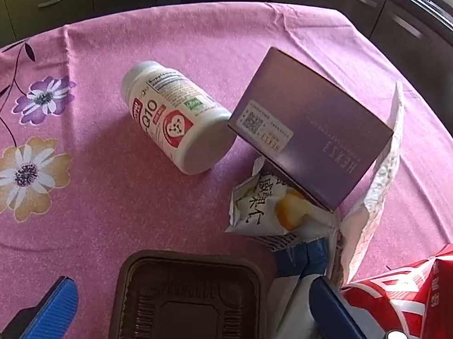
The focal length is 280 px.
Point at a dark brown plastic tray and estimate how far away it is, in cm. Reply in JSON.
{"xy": [186, 332], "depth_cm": 13.7}
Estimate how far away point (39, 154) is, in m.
0.188
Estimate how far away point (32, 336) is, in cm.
7.1
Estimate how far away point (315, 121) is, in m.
0.124
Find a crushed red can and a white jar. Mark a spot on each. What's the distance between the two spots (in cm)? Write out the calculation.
Crushed red can: at (425, 295), depth ≈ 9.0 cm
White jar: at (188, 126), depth ≈ 15.0 cm
Offset across the image ≈ 13.6 cm
Depth offset = 15.0 − 9.0 = 6.0 cm
Straight-line distance = √(offset across the image² + depth offset²) = √(13.6² + 6.0²) = 14.9 cm
